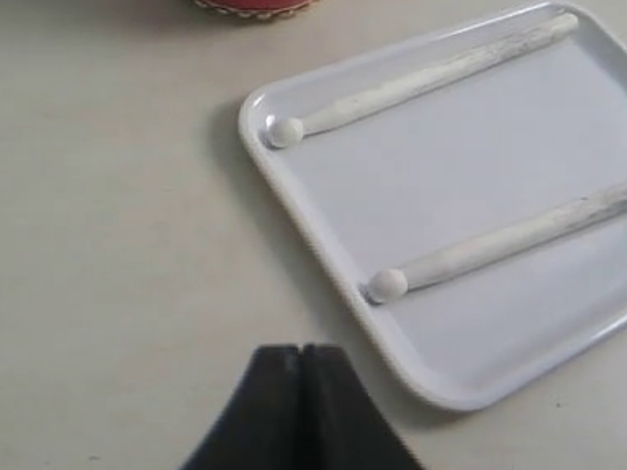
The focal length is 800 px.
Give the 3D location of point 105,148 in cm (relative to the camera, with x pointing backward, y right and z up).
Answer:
(-39.4, -10.2, 4.3)

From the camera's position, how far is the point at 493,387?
0.364 meters

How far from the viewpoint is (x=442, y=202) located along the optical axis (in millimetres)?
419

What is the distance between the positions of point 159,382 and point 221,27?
214 millimetres

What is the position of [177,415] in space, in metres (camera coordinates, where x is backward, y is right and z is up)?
(-0.333, -0.055, -0.073)

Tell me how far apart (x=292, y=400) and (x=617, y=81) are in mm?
457

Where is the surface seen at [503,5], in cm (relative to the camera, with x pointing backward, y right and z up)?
(-51.7, 12.3, 14.8)

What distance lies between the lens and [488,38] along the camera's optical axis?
492 millimetres

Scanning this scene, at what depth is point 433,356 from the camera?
0.371 m

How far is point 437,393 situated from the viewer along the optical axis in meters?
0.355

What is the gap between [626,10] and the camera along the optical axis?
1.774 feet

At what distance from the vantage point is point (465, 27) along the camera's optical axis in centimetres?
49.0

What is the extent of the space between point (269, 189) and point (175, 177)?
0.047 m

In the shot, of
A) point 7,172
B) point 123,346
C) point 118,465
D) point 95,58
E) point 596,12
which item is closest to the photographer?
point 118,465

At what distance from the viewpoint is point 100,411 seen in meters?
0.327

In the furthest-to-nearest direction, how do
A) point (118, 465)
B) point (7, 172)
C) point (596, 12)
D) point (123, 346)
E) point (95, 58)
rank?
1. point (596, 12)
2. point (95, 58)
3. point (7, 172)
4. point (123, 346)
5. point (118, 465)

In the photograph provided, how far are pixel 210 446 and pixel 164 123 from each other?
337 millimetres

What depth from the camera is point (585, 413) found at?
37.5cm

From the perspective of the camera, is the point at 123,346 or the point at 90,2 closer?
the point at 123,346

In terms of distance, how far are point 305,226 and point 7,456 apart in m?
0.159

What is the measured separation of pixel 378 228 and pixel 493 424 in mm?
106

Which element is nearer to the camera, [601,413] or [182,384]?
[182,384]
